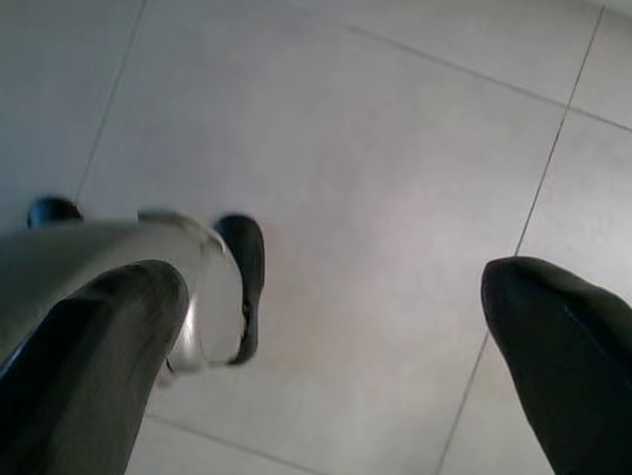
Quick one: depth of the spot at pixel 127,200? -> 63.0 cm.
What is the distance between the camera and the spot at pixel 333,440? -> 66.7 cm.
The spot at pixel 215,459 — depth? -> 66.8 cm.
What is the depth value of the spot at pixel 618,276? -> 65.0 cm.
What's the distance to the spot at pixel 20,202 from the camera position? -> 62.7 cm.
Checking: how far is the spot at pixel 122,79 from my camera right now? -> 60.7 cm.
